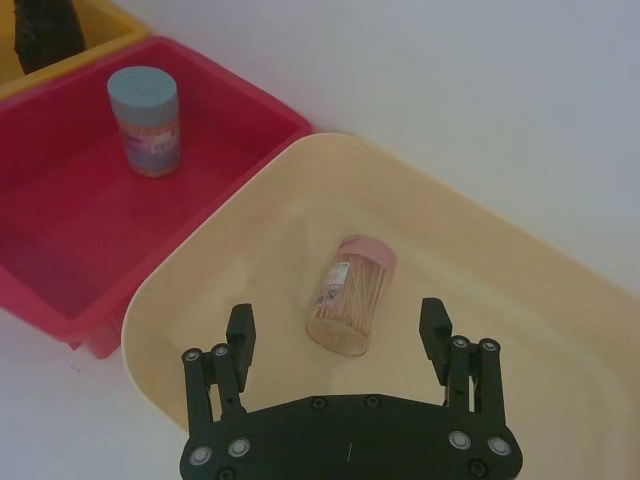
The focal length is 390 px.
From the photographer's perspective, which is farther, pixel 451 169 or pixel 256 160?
pixel 256 160

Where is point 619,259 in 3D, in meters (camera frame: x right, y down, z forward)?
(0.203, 0.013, 0.265)

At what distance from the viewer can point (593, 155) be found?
236mm

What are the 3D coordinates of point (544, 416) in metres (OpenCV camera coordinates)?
(0.170, 0.135, 0.297)

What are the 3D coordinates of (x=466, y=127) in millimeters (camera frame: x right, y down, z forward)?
(100, -78, 271)

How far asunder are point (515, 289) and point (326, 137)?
0.657 ft

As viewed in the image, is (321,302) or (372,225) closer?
(321,302)

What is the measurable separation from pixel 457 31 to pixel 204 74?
0.218m

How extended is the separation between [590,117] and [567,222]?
7.6 cm

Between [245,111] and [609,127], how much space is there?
0.270m

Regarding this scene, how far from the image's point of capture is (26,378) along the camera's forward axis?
24.8 cm

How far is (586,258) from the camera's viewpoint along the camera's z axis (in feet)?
0.912

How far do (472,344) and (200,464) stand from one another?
10.4 centimetres

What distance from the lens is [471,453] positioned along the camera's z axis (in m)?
0.097

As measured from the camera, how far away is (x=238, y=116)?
358 millimetres

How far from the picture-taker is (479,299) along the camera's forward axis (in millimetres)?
341

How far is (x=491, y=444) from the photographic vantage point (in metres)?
0.099

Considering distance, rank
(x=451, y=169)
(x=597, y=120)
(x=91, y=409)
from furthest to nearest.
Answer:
1. (x=451, y=169)
2. (x=91, y=409)
3. (x=597, y=120)

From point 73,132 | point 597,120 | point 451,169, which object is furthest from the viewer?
point 73,132

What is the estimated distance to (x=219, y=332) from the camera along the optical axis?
11.41 inches

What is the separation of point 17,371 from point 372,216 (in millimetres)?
286

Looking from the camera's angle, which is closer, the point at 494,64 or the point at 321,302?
the point at 494,64

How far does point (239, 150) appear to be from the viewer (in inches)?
15.06
